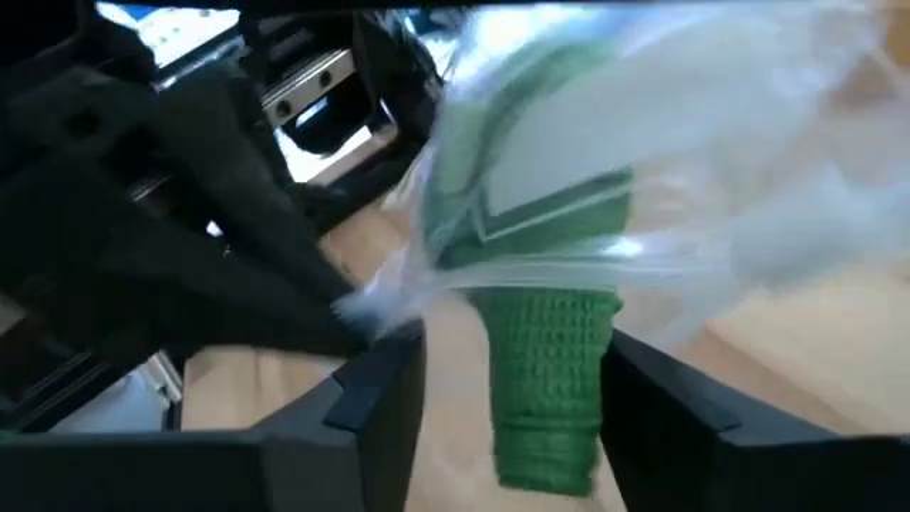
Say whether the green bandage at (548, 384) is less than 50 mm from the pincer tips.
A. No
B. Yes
B. Yes
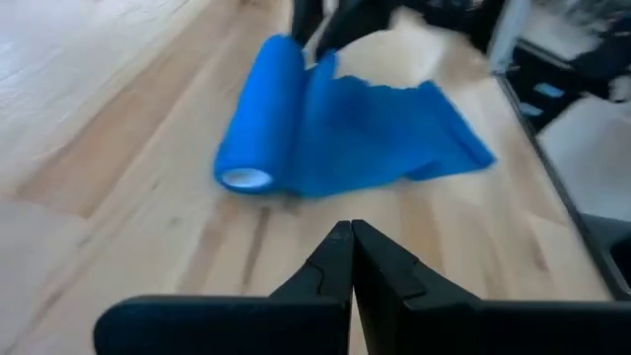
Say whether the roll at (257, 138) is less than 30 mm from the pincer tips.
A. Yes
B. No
B. No
